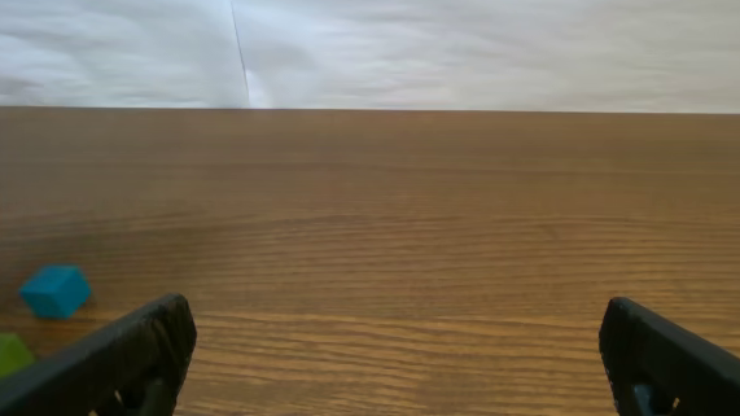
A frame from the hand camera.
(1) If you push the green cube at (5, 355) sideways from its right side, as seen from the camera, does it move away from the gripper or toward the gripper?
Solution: away from the gripper
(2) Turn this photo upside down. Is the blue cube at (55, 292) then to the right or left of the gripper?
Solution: right
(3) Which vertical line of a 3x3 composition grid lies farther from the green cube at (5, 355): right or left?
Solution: right
